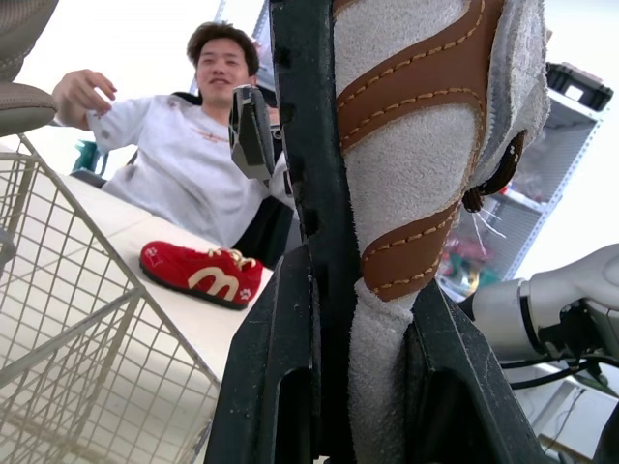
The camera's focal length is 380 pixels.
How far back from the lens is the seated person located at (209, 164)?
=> 0.915 m.
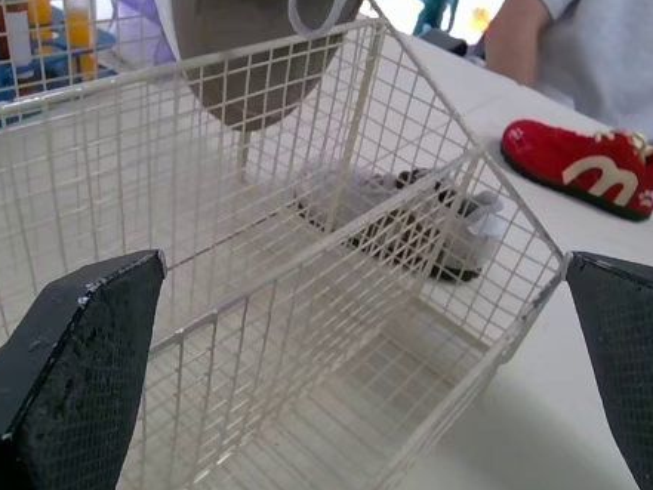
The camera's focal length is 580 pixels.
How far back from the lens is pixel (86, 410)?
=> 0.069 m.
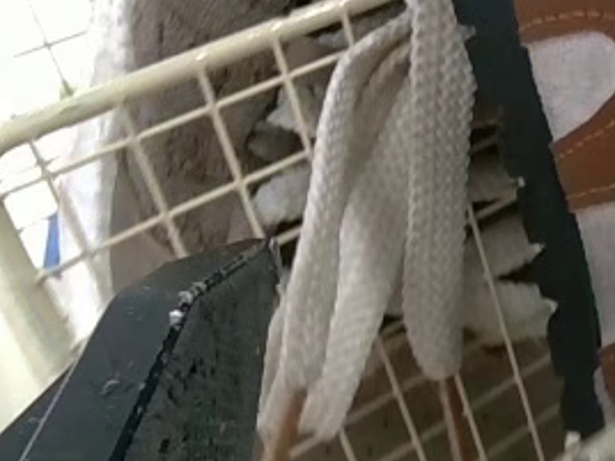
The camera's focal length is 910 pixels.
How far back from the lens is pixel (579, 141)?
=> 0.117 m.
